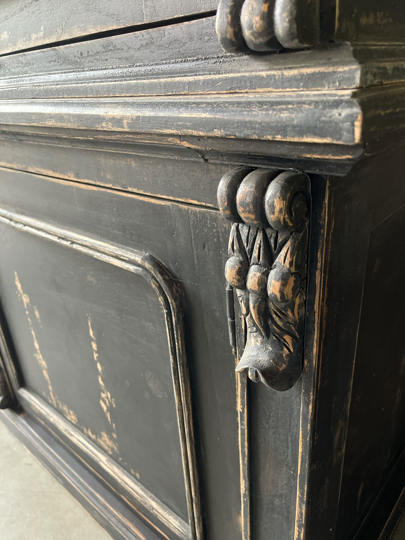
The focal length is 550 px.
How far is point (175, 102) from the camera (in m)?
0.395
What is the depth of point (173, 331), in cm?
50.0
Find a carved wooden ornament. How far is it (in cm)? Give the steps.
Pixel: (268, 269)
Edges: (263, 169), (276, 389)
Span in the image = sqrt((276 - 263)^2 + (389 - 169)^2) = 220 px
Real span: about 16.0 cm
Depth = focal length * real span / span in the image = 550 * 16.0 / 220 = 40.0 cm
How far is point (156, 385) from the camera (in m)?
0.551
